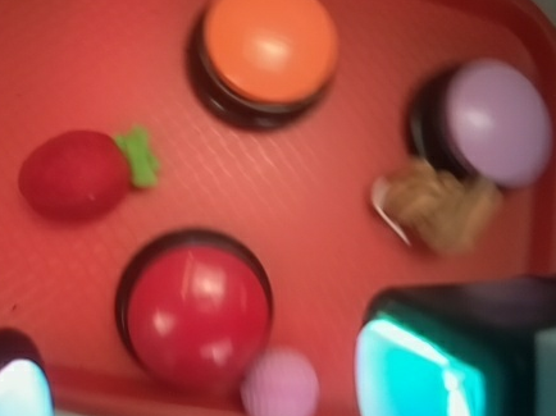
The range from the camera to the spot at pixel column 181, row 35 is 24.4cm.
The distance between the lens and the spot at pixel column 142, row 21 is 23.9cm.
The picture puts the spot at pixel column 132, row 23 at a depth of 23.7cm.
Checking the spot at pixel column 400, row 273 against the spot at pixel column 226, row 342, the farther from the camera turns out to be the spot at pixel column 400, row 273.
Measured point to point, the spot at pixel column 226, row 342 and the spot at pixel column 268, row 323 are 2.9cm apart.
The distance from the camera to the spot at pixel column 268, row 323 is 22.6cm.
